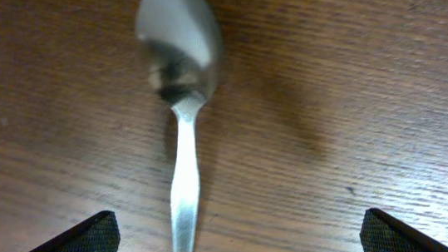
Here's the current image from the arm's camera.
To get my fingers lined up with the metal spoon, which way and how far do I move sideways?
left by 20 mm
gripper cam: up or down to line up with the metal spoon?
up
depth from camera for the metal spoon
roughly 90 mm
